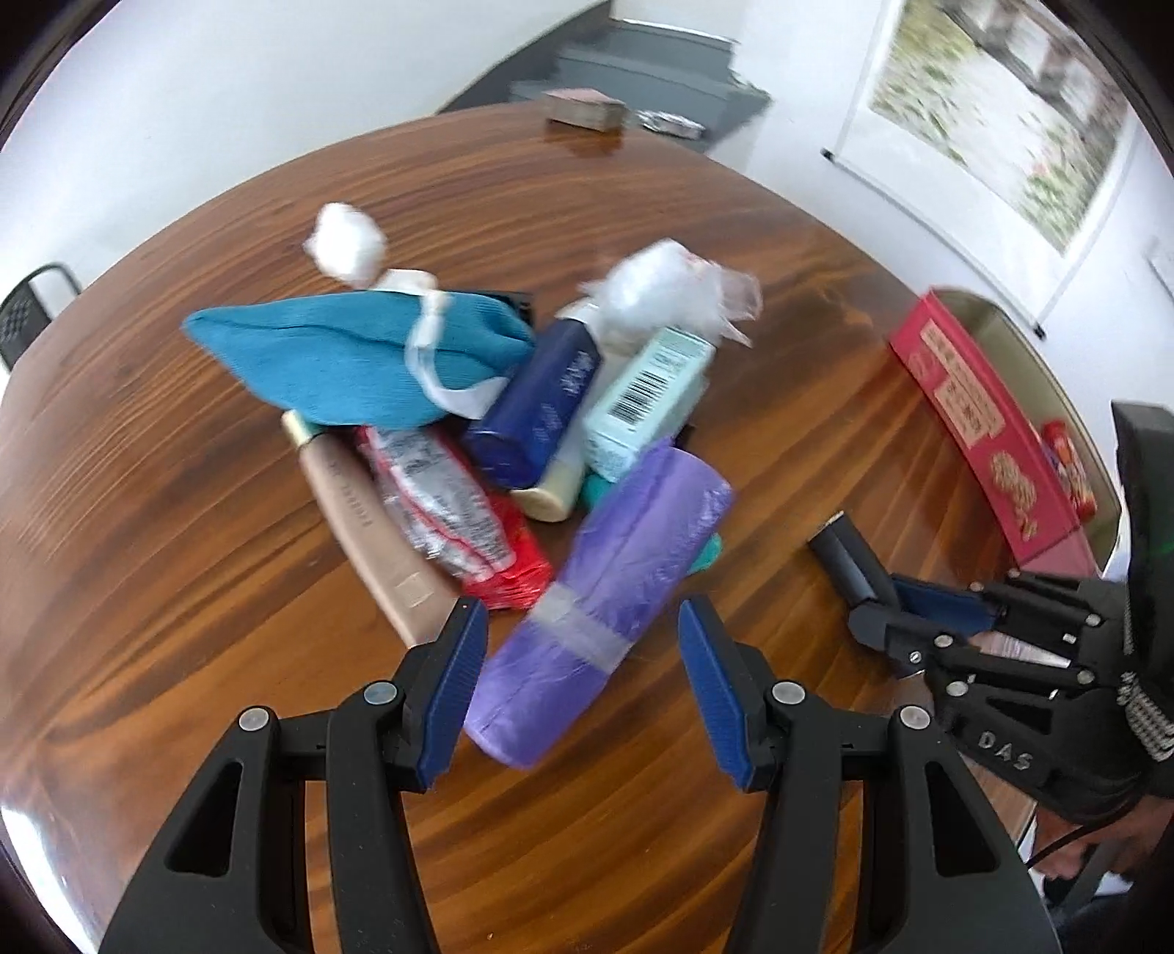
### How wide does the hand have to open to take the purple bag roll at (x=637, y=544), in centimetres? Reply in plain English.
From the image, the width of the purple bag roll at (x=637, y=544) is estimated at 3 cm.

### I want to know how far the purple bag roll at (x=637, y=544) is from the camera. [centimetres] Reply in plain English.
From where the picture was taken, the purple bag roll at (x=637, y=544) is about 13 cm away.

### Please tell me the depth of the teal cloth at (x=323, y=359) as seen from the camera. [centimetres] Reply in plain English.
The camera sees the teal cloth at (x=323, y=359) at a depth of 13 cm.

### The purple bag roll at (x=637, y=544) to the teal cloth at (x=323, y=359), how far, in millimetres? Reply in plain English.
In the real scene, the purple bag roll at (x=637, y=544) and the teal cloth at (x=323, y=359) are separated by 118 mm, point to point.

